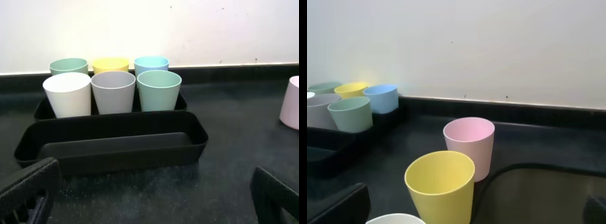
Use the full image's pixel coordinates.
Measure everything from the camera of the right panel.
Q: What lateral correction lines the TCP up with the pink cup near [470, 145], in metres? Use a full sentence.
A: The horizontal offset in the image from the tool tip to the pink cup near [470, 145] is 0.02 m left.
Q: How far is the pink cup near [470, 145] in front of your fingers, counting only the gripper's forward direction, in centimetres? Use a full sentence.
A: The approach depth from the fingertips to the pink cup near [470, 145] is about 17 cm.
